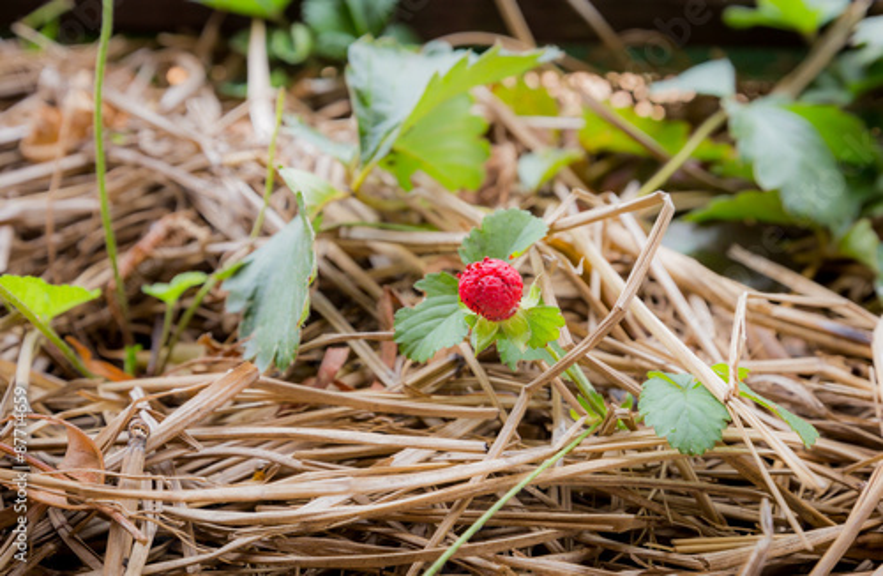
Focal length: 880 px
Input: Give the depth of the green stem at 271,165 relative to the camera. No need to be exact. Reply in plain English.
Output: 19 centimeters.
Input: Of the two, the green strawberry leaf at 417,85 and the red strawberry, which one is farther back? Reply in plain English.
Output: The green strawberry leaf, by depth.
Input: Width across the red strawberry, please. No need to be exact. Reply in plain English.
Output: I'd say 1 centimeter.
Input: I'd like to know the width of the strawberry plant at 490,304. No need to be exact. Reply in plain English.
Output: Around 3 centimeters, I'd say.
